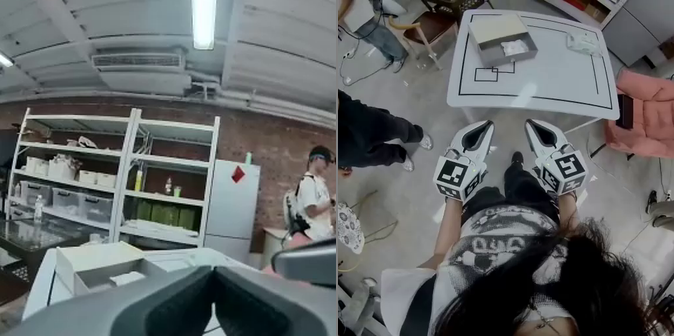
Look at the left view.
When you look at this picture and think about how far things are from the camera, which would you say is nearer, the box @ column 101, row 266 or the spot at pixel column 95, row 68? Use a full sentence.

Of the box @ column 101, row 266 and the spot at pixel column 95, row 68, the camera is closer to the box @ column 101, row 266.

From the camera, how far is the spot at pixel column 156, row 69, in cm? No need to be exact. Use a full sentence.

The estimated depth of the spot at pixel column 156, row 69 from the camera is 233 cm.

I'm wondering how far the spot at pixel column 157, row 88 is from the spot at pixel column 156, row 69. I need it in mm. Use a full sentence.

The estimated distance from the spot at pixel column 157, row 88 to the spot at pixel column 156, row 69 is 356 mm.

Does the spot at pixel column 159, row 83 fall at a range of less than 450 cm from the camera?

yes

